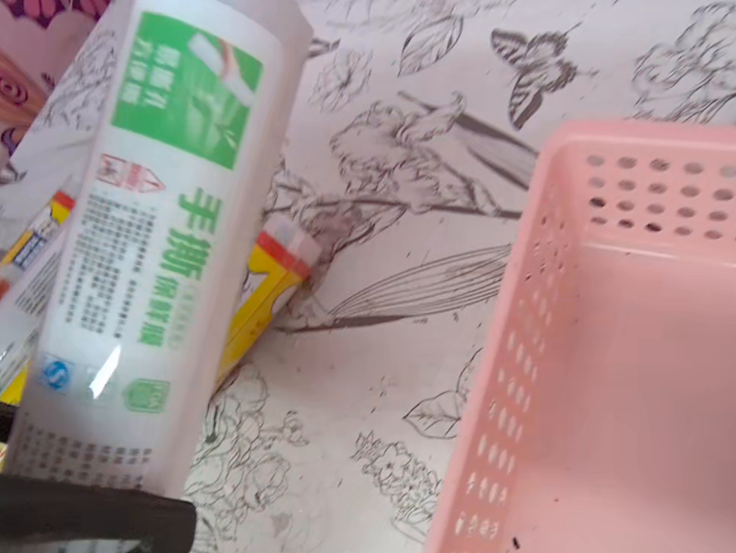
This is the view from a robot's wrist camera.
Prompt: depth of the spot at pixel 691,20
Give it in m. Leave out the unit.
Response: 0.326

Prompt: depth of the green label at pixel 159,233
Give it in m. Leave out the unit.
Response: 0.151

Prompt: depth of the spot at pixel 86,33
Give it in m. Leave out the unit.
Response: 0.747

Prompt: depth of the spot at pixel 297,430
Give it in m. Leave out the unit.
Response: 0.326

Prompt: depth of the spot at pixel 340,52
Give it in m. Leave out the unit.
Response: 0.473

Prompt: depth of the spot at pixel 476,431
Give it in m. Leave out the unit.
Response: 0.192

